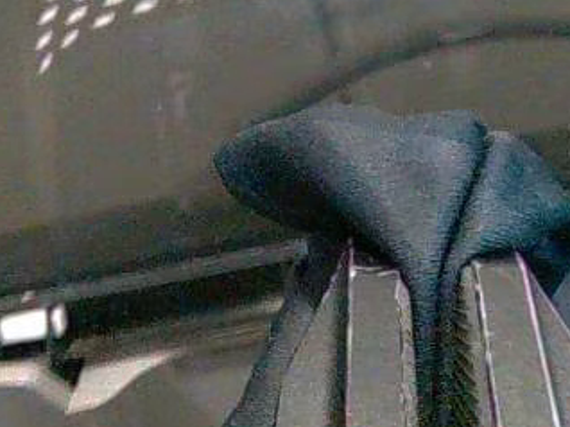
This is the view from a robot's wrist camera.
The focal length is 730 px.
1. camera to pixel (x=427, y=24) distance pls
Around 289 mm.
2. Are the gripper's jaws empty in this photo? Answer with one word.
No
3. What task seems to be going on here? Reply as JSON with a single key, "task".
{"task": "picking up or moving a piece of fabric with a gripper"}
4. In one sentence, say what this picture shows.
A close-up view shows a two-jawed gripper pinching a dark bluish cloth in front of a dull grey-brown surface, with some bright white patches at the left.
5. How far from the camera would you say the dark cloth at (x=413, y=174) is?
That's 95 mm.
